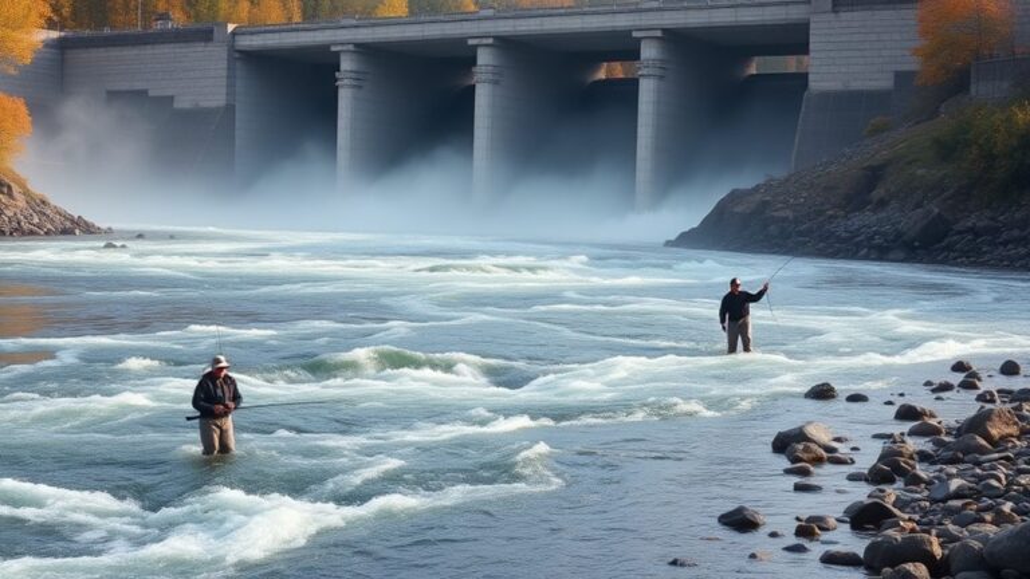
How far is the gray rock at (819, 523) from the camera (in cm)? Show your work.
Edge pixels: (804, 521), (837, 523)
Real size ≈ 34.4 cm
Apparent size = √((837 - 804)² + (523 - 521)²) = 33 px
Focal length ≈ 1530 px
Distance from the camera = focal length × real size / apparent size = 1530 × 34.4 / 33 = 1594.9 cm
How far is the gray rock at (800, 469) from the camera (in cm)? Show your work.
Edge pixels: (783, 469), (814, 469)
Real size ≈ 37.2 cm
Apparent size = 814 - 783 = 31 px
Distance from the camera = focal length × real size / apparent size = 1530 × 37.2 / 31 = 1836.0 cm
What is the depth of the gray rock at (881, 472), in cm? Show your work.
Edge pixels: (866, 476), (896, 476)
Real size ≈ 35.1 cm
Apparent size = 896 - 866 = 30 px
Distance from the camera = focal length × real size / apparent size = 1530 × 35.1 / 30 = 1790.1 cm
